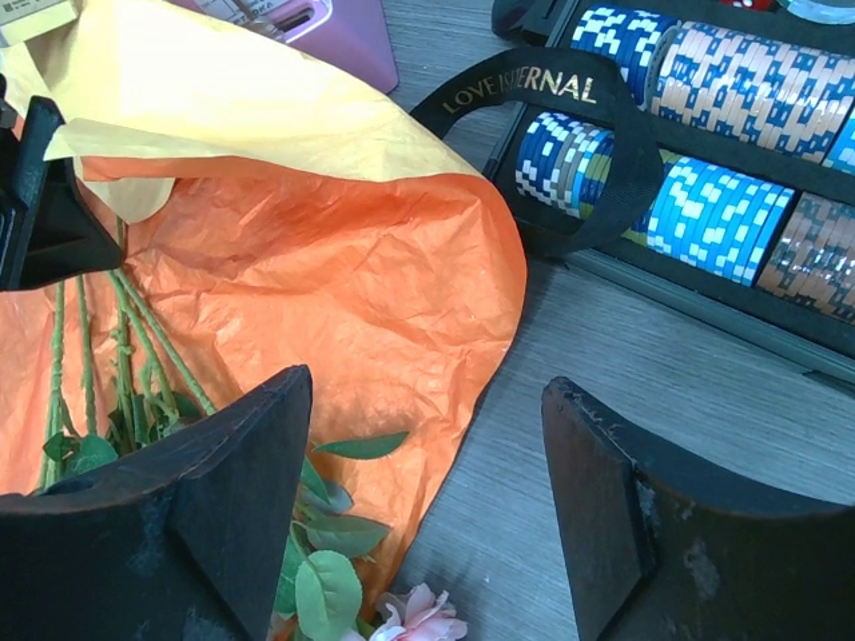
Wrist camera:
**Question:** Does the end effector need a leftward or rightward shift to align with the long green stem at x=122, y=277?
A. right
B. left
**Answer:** B.

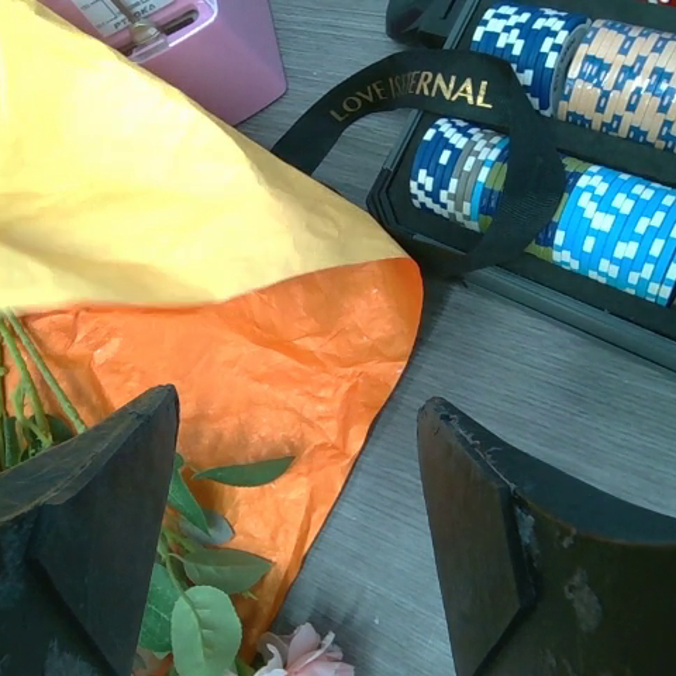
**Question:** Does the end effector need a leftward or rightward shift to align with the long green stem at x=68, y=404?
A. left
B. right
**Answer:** A.

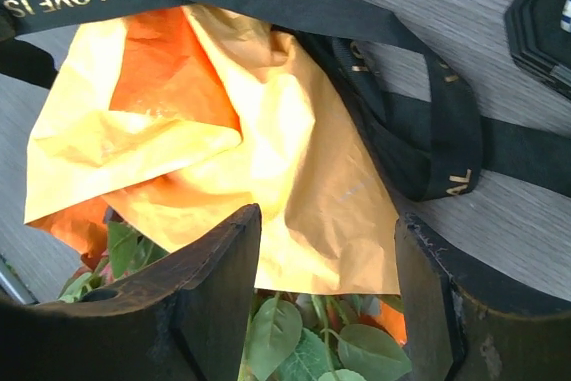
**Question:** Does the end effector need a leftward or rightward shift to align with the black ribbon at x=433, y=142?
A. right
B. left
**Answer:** A.

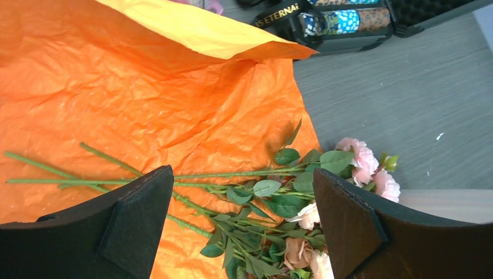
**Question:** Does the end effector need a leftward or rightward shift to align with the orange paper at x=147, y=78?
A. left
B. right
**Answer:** A.

